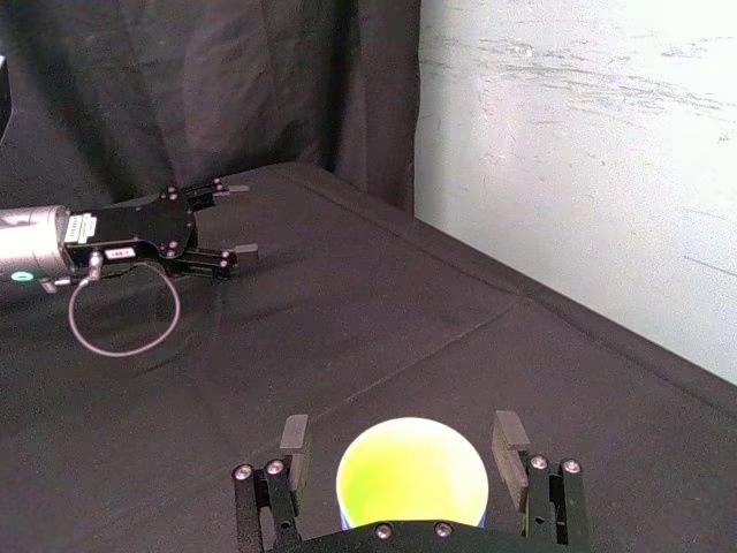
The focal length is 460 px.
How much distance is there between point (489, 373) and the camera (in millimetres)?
380

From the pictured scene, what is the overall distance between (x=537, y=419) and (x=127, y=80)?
0.746 meters

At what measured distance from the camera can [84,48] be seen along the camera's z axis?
65.4 cm

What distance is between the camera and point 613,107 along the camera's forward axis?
0.616m

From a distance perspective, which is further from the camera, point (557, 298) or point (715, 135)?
point (715, 135)

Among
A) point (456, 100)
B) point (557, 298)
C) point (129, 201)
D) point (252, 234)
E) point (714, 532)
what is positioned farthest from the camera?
point (456, 100)

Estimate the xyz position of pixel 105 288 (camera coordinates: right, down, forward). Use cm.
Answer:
(-31.5, 0.6, 53.0)

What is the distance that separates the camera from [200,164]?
80.6 centimetres

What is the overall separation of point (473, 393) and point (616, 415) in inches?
4.16

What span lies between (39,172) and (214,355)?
1.693 ft

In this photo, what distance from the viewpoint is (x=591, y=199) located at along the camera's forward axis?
2.272ft

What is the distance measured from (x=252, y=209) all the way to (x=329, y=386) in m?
0.404

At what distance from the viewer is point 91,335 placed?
1.495 feet

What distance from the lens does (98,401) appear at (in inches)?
14.98

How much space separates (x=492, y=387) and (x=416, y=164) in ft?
2.500

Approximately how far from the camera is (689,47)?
52.0 centimetres

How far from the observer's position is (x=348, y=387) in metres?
0.378

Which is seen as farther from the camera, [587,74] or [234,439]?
[587,74]

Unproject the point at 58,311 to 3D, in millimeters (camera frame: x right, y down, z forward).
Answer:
(-348, 31, 497)

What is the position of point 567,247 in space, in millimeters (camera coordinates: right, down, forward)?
(326, -62, 760)

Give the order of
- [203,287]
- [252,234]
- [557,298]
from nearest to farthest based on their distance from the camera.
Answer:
[557,298] < [203,287] < [252,234]

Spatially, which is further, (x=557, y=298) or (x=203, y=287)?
(x=203, y=287)

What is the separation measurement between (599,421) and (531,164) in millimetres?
539
